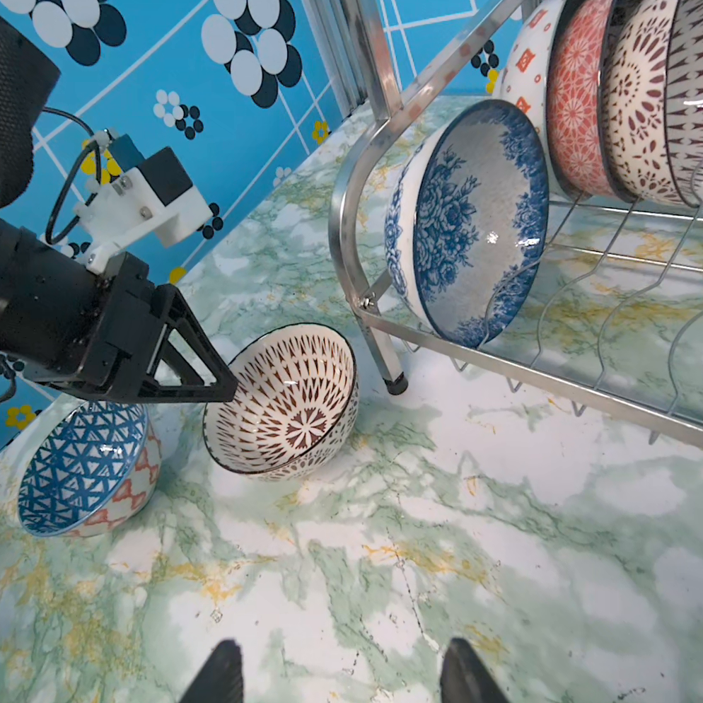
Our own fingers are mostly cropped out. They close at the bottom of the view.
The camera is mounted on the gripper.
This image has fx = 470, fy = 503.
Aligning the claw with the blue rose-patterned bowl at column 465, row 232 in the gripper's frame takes 86 mm right and 39 mm up.
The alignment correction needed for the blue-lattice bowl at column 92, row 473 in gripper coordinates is 207 mm left and 151 mm down.
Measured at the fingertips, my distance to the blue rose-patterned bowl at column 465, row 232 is 273 mm.
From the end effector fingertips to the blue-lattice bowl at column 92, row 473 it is 375 mm.
